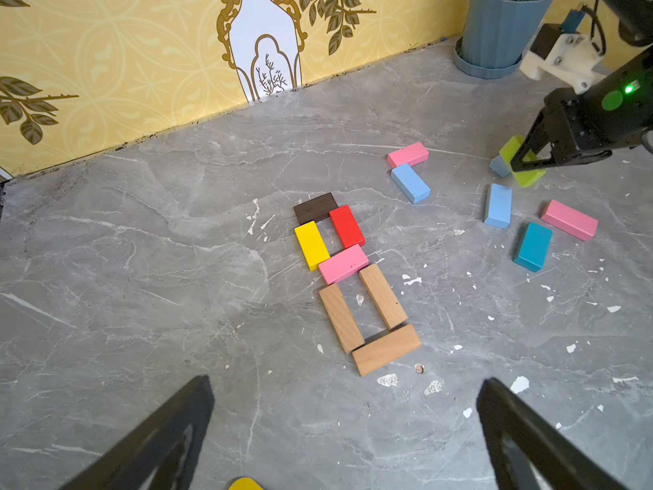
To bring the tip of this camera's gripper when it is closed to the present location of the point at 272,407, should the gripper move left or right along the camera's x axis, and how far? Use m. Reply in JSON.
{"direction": "left", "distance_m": 0.061}

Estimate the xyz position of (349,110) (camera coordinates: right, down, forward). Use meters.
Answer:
(0.045, -0.240, 0.509)

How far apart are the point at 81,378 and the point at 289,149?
39.3cm

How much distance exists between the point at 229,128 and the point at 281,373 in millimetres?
410

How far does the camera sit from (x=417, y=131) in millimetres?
468

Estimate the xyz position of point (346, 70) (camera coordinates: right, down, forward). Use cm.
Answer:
(4.5, -36.2, 59.1)

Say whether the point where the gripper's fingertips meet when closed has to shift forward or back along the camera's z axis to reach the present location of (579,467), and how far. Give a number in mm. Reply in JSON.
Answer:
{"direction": "back", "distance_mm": 38}

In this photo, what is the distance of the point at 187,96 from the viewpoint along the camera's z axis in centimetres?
51.5

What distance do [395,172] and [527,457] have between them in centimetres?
37.9

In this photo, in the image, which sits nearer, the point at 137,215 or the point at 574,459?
the point at 574,459

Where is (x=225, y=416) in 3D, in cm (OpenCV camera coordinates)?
(-10.4, 16.7, 29.8)

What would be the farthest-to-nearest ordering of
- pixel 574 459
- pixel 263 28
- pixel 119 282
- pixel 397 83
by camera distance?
1. pixel 397 83
2. pixel 263 28
3. pixel 119 282
4. pixel 574 459

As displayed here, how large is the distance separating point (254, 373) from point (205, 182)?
11.50 inches

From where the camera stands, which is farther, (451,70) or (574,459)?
(451,70)

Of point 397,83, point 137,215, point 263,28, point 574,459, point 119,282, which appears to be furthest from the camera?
point 397,83

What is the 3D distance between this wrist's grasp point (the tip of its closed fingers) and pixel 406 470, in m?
0.24

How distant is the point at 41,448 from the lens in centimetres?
30.2

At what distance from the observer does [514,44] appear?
462 mm

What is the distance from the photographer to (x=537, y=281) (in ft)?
1.08

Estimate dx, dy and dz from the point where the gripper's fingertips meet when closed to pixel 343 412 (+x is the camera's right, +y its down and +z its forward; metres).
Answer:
(0.014, 0.115, 0.192)

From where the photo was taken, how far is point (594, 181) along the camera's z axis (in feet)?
1.28

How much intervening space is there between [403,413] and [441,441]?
0.134 feet

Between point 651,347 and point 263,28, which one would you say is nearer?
point 651,347

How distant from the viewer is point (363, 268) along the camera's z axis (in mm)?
354

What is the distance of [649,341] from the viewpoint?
288mm

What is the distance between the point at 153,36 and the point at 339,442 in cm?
58.8

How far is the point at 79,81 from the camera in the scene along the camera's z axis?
1.447 ft
